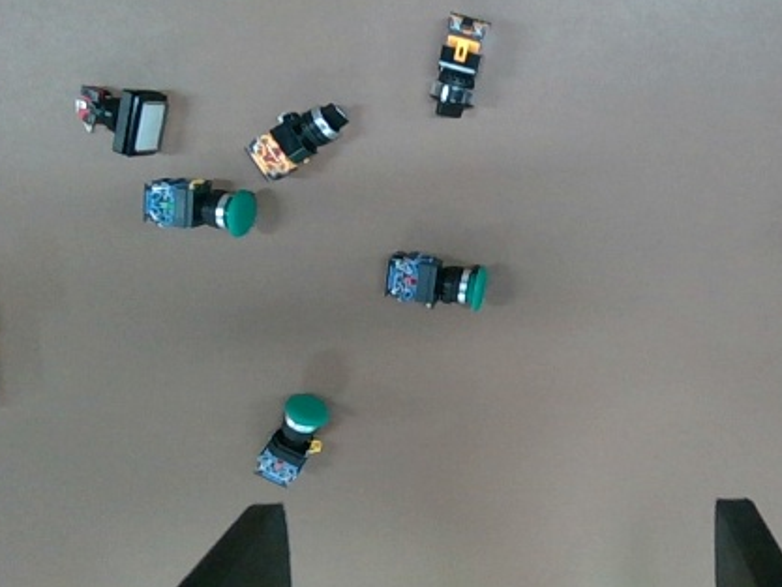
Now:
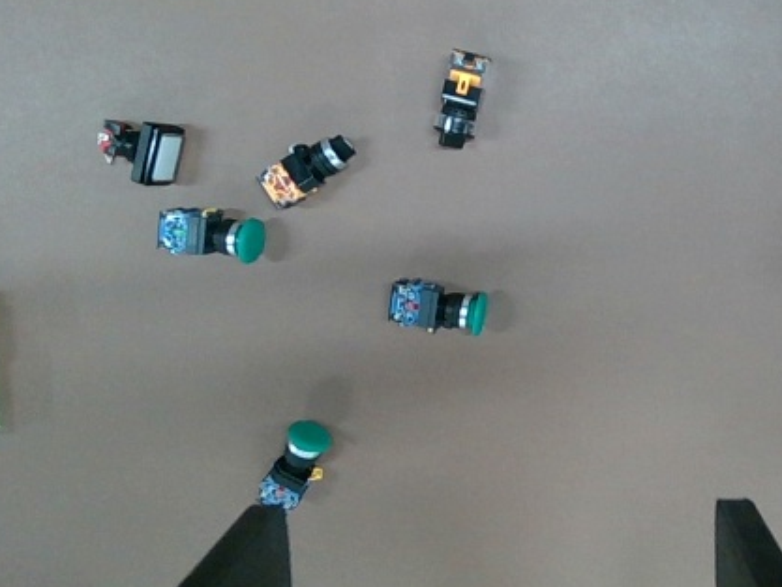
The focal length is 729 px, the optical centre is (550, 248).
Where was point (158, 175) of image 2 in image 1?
[141, 144]
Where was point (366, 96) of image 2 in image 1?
[358, 61]
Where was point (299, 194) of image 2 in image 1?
[290, 165]
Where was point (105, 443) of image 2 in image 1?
[100, 416]
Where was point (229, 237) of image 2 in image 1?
[219, 209]
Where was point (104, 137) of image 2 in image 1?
[81, 104]
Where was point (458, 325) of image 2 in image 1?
[457, 300]
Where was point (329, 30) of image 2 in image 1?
out of view
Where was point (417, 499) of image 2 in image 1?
[417, 470]
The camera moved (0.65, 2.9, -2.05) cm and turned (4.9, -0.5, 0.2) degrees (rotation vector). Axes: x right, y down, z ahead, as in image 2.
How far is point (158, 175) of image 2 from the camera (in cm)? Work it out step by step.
Same point in image 1: (141, 144)
Lens distortion: small
Without the rotation = (141, 144) rotated by (-4.9, 0.5, -0.2) degrees = (152, 209)
Parallax in y = 209 - 175 = 34 px
Pixels from centre = 209 - 248 = -39 px
Depth = (focal length × move down - pixels from centre × move ahead) / parallax = (729 × 2.9 - (-39) × (-2.05)) / 34 = (2114.1 - 79.95) / 34 = 2034.15 / 34 = 59.8 cm
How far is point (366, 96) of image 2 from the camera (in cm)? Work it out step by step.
Same point in image 1: (358, 61)
Lens distortion: small
Without the rotation = (358, 61) rotated by (-4.9, 0.5, -0.2) degrees = (368, 127)
Parallax in y = 127 - 96 = 31 px
Pixels from centre = 127 - 248 = -121 px
Depth = (focal length × move down - pixels from centre × move ahead) / parallax = (729 × 2.9 - (-121) × (-2.05)) / 31 = (2114.1 - 248.05) / 31 = 1866.05 / 31 = 60.2 cm
